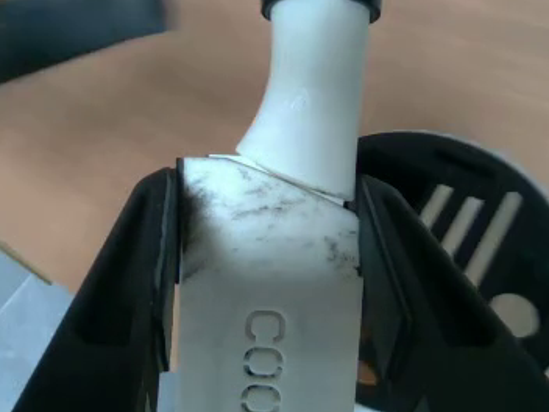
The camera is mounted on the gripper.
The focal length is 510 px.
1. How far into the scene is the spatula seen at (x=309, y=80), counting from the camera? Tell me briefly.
Estimated at 11.9cm.
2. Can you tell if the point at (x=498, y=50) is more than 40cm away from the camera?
yep
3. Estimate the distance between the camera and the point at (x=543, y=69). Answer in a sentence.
The depth is 55.0cm.
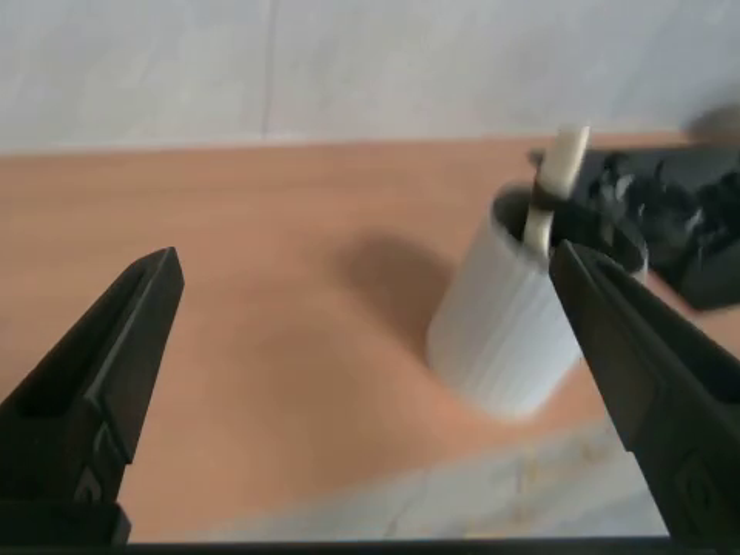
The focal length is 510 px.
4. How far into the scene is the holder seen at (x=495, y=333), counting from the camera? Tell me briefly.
Estimated at 48.8cm.
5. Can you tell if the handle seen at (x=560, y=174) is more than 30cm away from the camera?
yep
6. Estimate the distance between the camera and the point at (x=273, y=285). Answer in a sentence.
The depth is 61.1cm.
